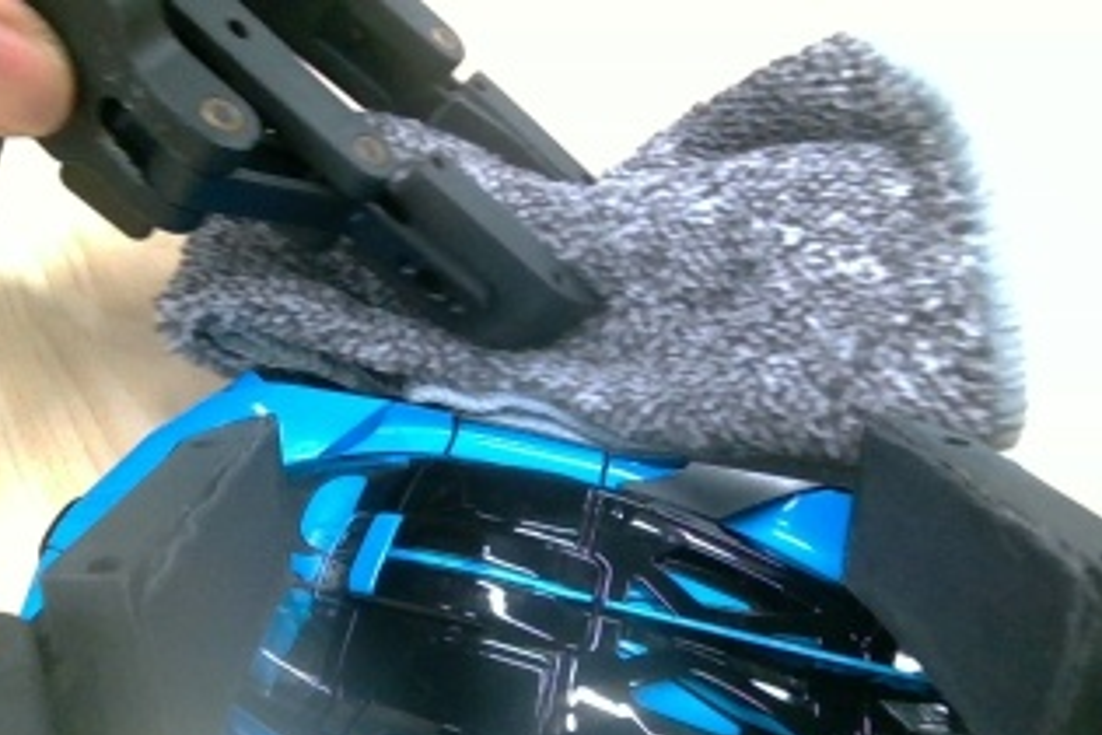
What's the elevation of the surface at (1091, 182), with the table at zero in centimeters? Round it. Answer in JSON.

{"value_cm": 0}

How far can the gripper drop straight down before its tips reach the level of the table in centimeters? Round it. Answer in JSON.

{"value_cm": 3}

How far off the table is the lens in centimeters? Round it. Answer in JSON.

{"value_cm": 12}

